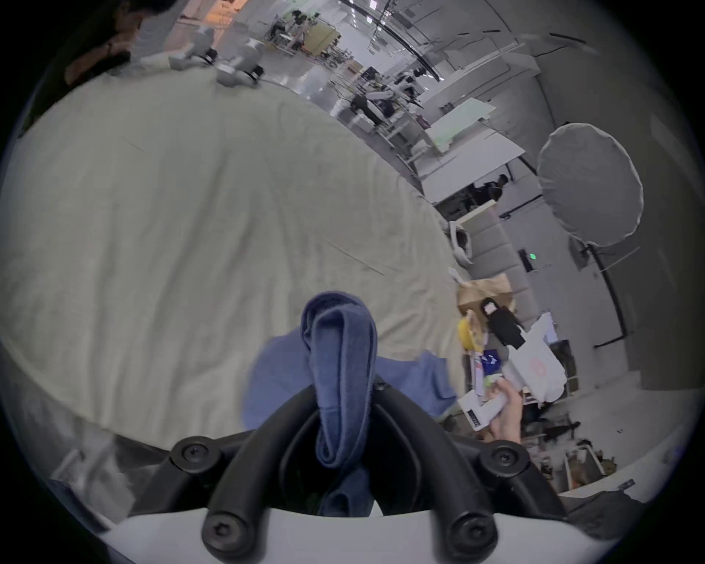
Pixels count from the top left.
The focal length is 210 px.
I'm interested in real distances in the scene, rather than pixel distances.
* **the point at (209, 245) distance from the point at (212, 333):** 0.119 m
* **farther object (the point at (244, 278) | the point at (410, 304)):** The point at (410, 304)
* **distance camera to the point at (212, 333):** 0.206 m
* **distance camera to the point at (259, 259):** 0.287 m
* **depth reading for the point at (209, 245):** 0.238 m
* **camera range to the point at (243, 392):** 0.203 m
* **the point at (221, 173) z-depth:** 0.285 m
* **measured distance the point at (244, 278) to the point at (243, 392):** 0.149 m
